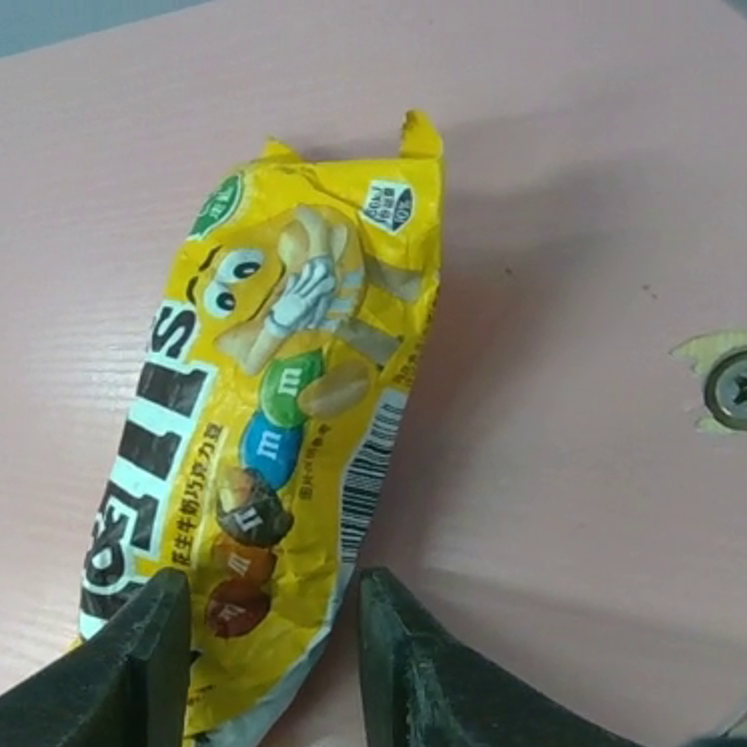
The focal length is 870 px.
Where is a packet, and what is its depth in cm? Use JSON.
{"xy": [289, 329], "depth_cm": 13.6}
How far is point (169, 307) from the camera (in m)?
0.15
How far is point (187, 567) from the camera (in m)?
0.14
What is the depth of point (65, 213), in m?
0.22
